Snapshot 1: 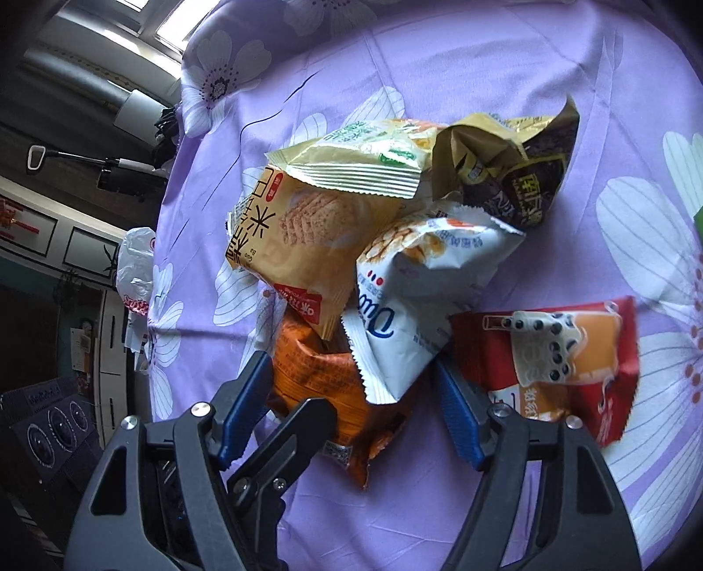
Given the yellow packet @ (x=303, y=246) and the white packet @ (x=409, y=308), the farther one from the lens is the yellow packet.
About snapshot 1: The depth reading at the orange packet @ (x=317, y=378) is 10.3 cm.
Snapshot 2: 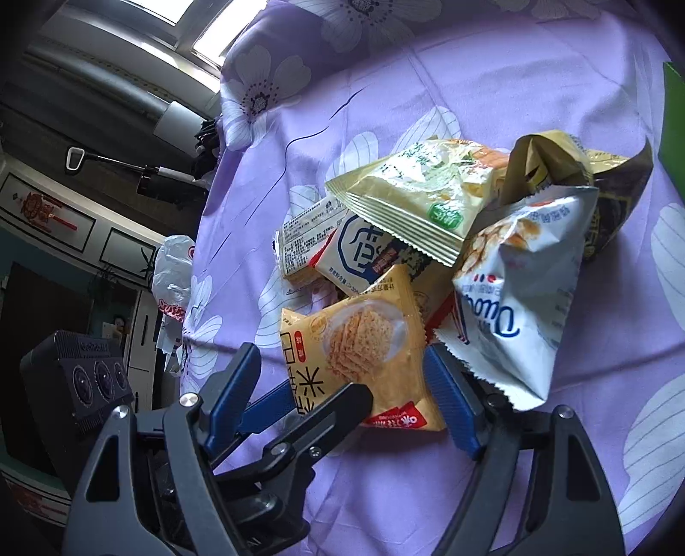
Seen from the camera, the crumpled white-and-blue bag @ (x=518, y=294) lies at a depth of 6.7 cm.
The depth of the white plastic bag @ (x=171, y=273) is 61.4 cm.
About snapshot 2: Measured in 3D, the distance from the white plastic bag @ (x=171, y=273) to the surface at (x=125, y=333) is 153.7 cm.
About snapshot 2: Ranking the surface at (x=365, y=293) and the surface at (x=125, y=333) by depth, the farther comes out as the surface at (x=125, y=333).
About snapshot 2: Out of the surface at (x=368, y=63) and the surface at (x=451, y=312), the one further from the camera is the surface at (x=368, y=63).
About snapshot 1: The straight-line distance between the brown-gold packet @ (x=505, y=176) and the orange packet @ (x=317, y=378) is 11.1 cm.
